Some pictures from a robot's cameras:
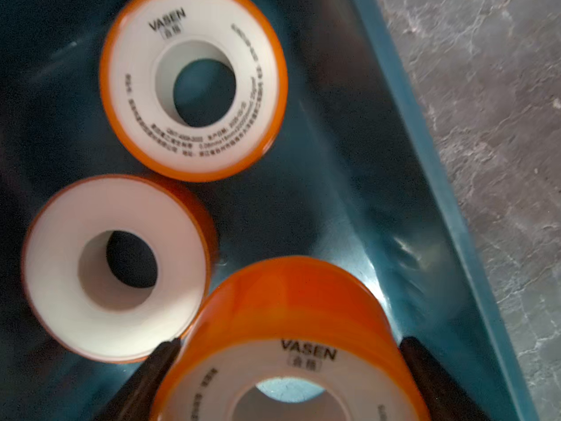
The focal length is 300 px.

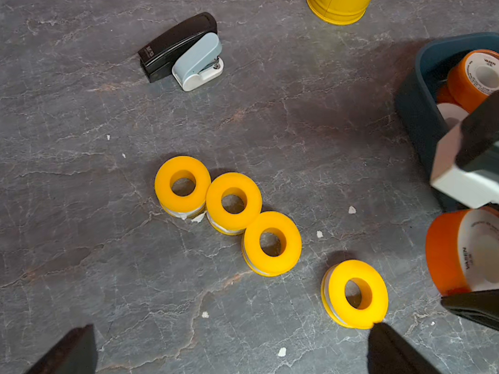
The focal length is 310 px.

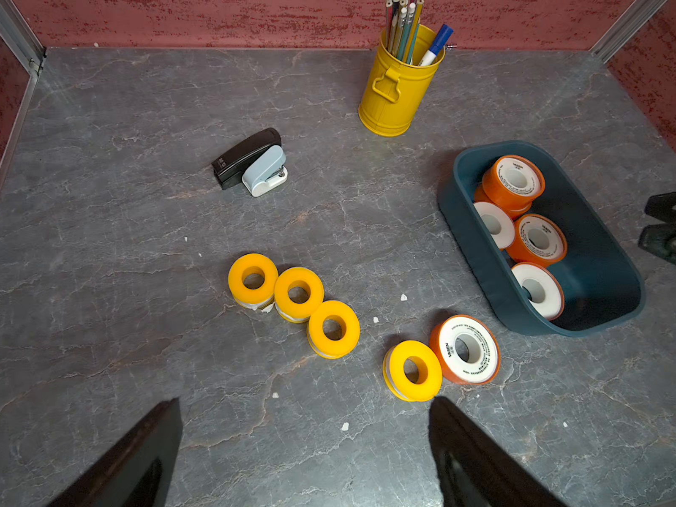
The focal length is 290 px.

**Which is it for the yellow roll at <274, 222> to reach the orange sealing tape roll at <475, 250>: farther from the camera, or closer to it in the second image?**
Closer

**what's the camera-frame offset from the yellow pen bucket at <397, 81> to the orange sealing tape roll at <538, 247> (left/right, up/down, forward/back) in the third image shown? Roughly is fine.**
21cm right, 21cm down, 2cm forward

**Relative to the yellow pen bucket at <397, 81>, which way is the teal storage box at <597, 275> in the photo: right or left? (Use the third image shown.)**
Right

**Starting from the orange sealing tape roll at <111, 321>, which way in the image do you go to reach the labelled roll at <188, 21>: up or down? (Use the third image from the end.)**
Up

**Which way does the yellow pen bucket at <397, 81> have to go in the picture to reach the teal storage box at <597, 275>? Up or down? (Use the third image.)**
Down

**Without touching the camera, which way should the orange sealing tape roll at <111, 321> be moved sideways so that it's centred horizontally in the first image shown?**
Right

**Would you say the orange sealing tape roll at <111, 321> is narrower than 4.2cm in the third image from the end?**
No

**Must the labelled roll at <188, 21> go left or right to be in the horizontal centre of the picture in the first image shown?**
Right

